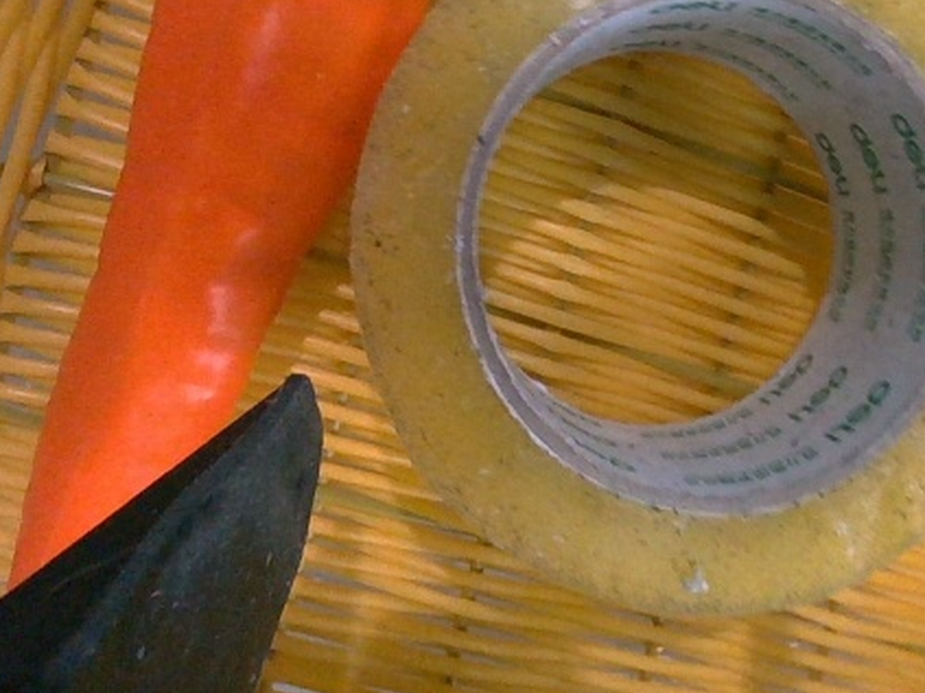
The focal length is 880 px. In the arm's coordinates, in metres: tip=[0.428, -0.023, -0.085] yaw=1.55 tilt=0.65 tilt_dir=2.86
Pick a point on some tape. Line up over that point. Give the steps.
Tape: at (694, 534)
Spot straight below the gripper: (545, 374)
Gap right in the picture ≈ 0.014 m
Gap up in the picture ≈ -0.020 m
Picture right, in the arm's axes = (cos(yaw), sin(yaw)) = (cos(1.55), sin(1.55)) = (0.021, 1.000)
Picture up, in the arm's axes = (-sin(yaw), cos(yaw)) = (-1.000, 0.021)
Move = gap right · picture right + gap up · picture up = 0.014 · (0.021, 1.000) + (-0.020) · (-1.000, 0.021) = (0.020, 0.014) m
Goal = tip + move = (0.428, -0.023) + (0.020, 0.014) = (0.448, -0.009) m
Length of the move = √(0.020² + 0.014²) = 0.024 m
Lined up to begin with (within 0.02 m)? 0.024 ≥ 0.02, so no
